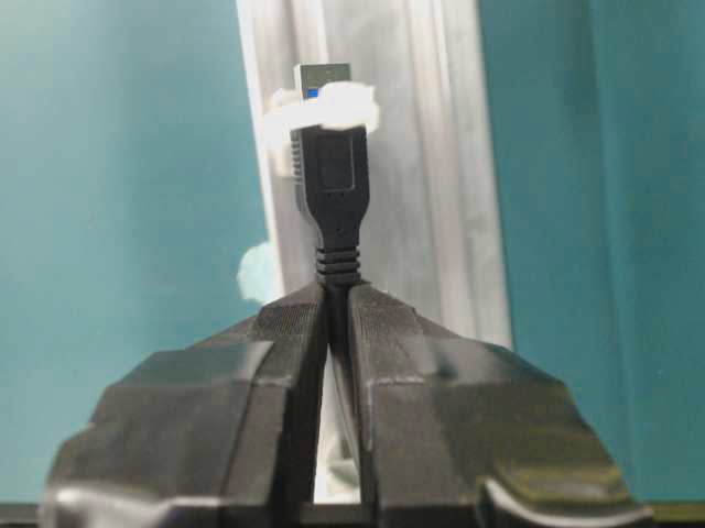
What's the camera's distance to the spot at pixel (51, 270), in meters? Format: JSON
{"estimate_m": 0.201}
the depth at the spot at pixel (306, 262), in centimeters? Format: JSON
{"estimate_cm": 19.5}
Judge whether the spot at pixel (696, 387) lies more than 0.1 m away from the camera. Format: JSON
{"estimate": true}
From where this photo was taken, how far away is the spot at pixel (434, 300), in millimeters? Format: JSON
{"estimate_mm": 195}
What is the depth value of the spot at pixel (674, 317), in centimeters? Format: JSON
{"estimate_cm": 22.4}
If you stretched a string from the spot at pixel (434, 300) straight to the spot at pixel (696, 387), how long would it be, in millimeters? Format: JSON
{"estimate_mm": 97}
